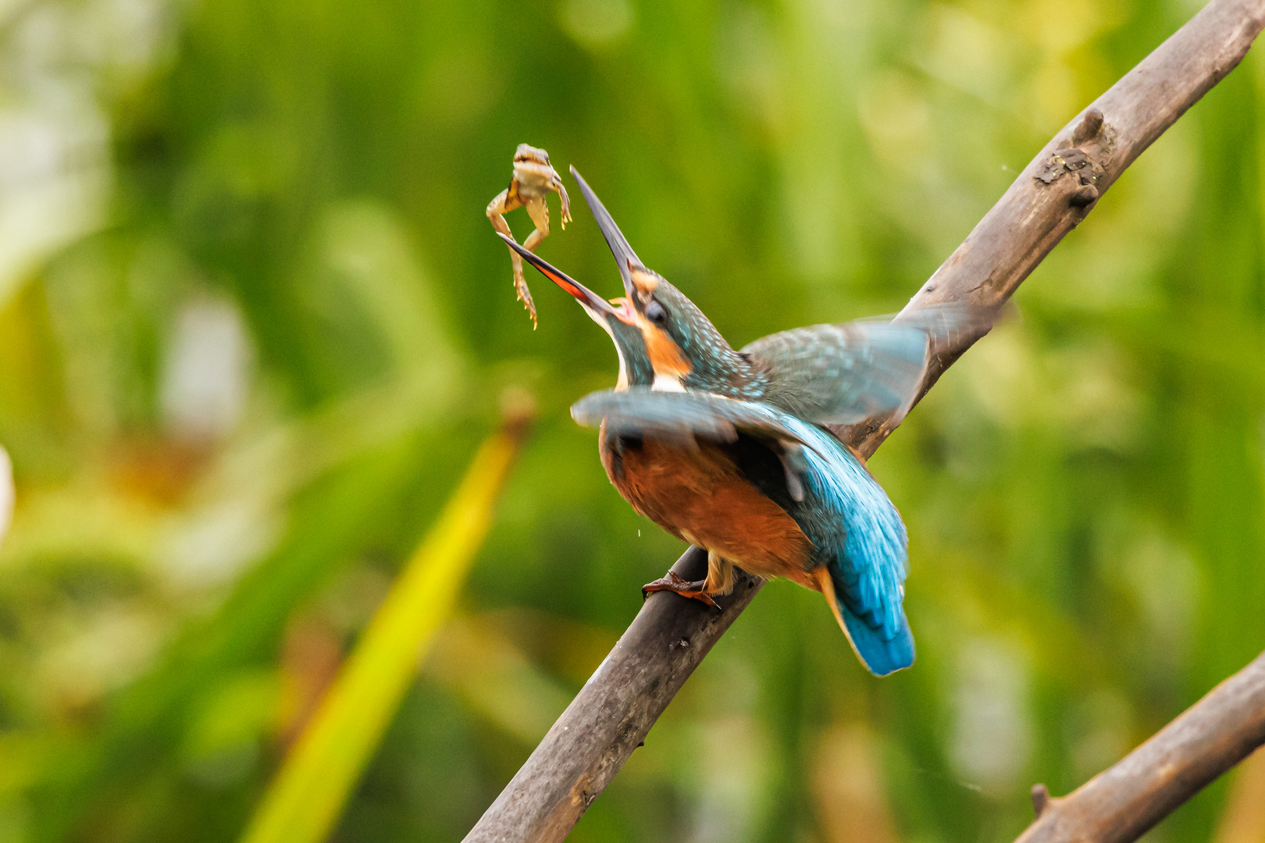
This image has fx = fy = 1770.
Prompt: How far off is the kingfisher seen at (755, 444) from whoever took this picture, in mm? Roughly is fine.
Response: About 477 millimeters from the camera.

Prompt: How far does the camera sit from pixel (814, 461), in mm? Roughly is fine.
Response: Estimated at 488 millimeters.

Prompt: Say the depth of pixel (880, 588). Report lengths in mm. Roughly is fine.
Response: The depth is 494 millimeters.

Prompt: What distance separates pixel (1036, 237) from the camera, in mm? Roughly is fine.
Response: The camera is 524 millimeters from pixel (1036, 237).

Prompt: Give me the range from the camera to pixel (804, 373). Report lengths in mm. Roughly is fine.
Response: That's 515 millimeters.

